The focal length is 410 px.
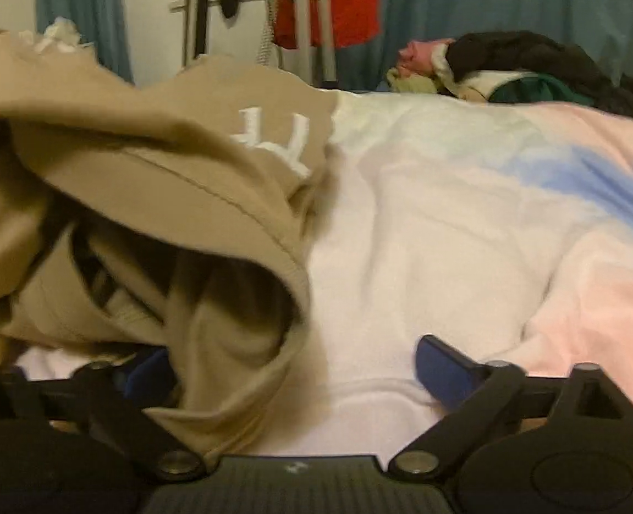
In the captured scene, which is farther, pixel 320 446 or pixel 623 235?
pixel 623 235

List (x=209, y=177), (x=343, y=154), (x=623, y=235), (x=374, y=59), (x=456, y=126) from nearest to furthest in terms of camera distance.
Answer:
(x=209, y=177)
(x=623, y=235)
(x=343, y=154)
(x=456, y=126)
(x=374, y=59)

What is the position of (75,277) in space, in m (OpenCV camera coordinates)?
(-0.078, 0.007, 0.117)

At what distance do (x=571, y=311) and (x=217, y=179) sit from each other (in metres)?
0.163

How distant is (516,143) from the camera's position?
32.5cm

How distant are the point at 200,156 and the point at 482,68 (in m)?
1.052

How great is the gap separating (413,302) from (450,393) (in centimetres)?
7.1

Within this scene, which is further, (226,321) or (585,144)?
(585,144)

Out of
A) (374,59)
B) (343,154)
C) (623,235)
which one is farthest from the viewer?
(374,59)

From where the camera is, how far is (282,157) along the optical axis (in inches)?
6.29

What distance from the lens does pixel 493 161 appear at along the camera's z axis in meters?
0.299

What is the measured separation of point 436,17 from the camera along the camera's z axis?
1.201 metres

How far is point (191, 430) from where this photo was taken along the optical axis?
0.300 ft

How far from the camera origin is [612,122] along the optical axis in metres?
0.375

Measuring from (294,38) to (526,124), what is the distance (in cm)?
82.5

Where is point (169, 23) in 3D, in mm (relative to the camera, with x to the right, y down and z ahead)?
(-613, -988, 1448)

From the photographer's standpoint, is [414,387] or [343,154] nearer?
[414,387]

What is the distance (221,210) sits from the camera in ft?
0.320

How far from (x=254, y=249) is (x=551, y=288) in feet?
0.501

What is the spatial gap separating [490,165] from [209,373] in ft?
0.902

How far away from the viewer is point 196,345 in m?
0.100

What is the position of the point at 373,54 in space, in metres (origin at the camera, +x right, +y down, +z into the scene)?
(0.205, -0.703, 1.294)

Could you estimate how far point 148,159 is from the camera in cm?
9.8
